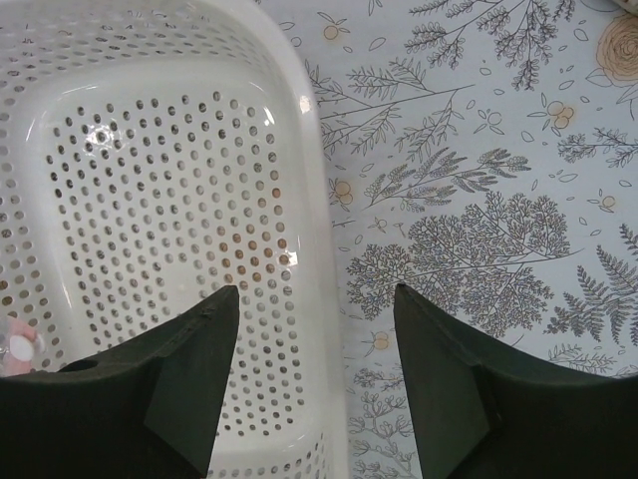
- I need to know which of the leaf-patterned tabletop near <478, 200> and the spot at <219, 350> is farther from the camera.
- The leaf-patterned tabletop near <478, 200>
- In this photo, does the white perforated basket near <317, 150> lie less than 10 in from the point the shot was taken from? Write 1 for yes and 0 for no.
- 1
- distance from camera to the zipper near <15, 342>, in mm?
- 236 mm
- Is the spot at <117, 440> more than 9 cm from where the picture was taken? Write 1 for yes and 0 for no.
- 0
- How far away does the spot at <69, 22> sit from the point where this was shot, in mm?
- 191 mm
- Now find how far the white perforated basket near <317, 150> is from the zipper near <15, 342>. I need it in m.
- 0.219 m
